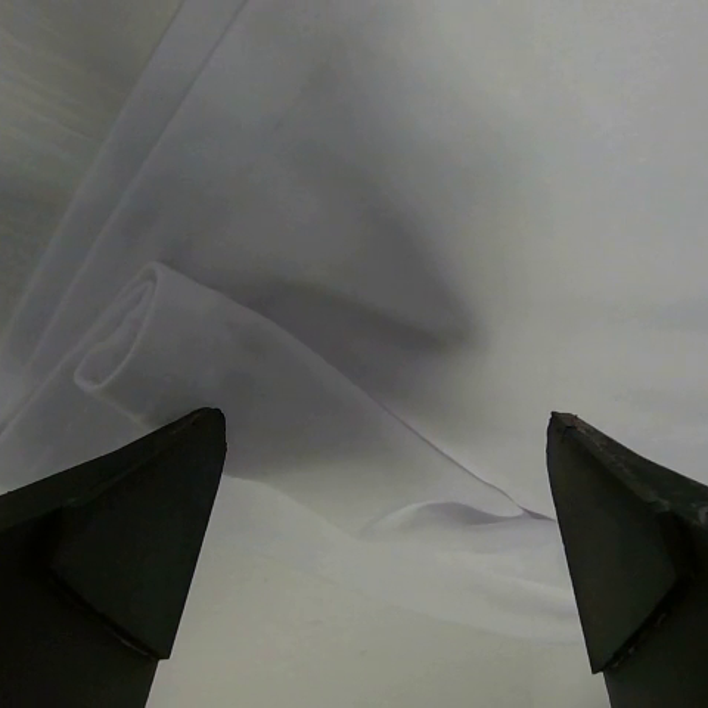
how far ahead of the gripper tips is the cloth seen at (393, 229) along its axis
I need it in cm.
4.2 cm

